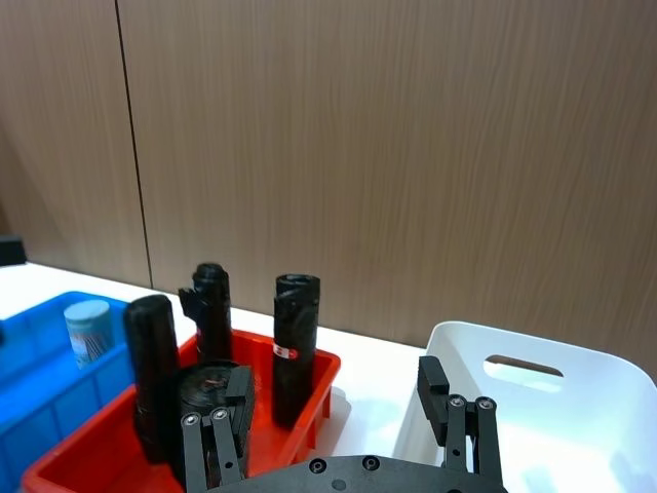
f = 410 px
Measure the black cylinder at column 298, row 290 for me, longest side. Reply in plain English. Physically, the black cylinder at column 298, row 290 is about 163 millimetres in length.
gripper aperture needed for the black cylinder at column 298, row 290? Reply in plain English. Side to side, the width of the black cylinder at column 298, row 290 is about 41 millimetres.
